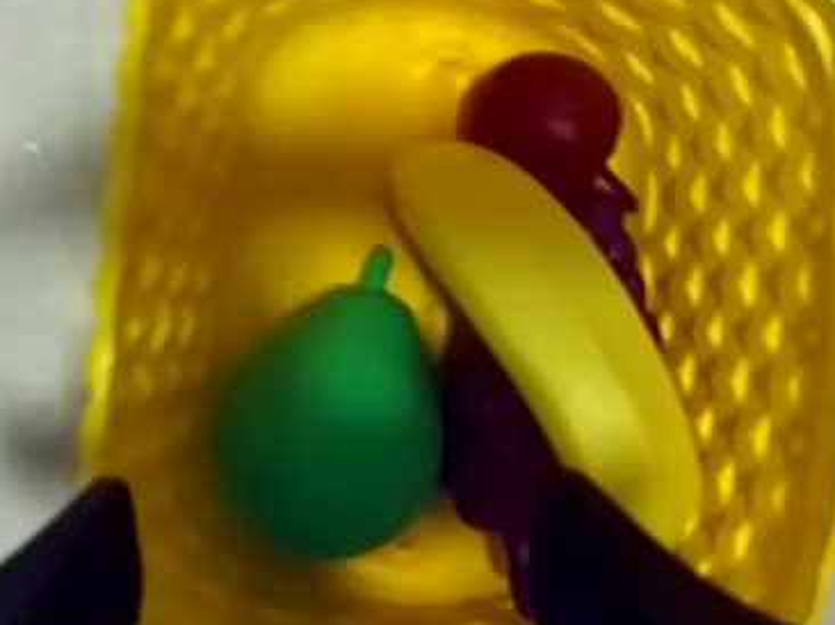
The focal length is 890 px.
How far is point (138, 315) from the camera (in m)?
0.175
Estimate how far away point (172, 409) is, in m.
0.208
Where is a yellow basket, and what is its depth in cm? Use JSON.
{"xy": [824, 222], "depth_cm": 20.9}
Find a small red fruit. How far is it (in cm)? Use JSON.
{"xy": [539, 106], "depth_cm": 24.0}
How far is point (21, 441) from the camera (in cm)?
26.0
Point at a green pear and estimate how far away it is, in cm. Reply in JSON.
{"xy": [325, 427], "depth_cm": 20.9}
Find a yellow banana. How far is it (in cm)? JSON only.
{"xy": [550, 347], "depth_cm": 20.3}
